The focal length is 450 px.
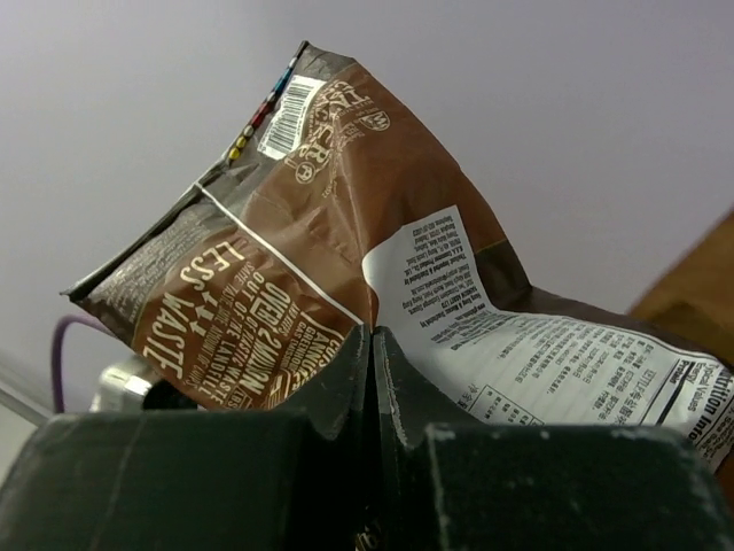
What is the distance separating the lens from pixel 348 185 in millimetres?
153

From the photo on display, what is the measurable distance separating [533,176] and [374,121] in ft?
1.036

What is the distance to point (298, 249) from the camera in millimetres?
161

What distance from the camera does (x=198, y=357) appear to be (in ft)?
0.546

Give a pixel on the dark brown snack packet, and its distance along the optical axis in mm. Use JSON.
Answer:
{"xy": [311, 207], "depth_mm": 165}

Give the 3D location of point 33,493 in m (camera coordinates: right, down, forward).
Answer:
(-0.023, 0.014, 0.030)

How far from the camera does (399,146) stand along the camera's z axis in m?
0.159

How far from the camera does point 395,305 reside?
0.486 ft

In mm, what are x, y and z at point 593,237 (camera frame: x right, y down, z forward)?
(217, -46, 448)

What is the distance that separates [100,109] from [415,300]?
0.481m

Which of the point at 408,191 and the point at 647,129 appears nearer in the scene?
the point at 408,191

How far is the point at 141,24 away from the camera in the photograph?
1.424 feet

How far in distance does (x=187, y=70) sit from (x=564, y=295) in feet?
1.470

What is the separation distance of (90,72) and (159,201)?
0.143 m

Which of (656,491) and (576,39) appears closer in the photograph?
(656,491)

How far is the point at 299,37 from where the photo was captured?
415 millimetres

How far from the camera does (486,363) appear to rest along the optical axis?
0.453 ft
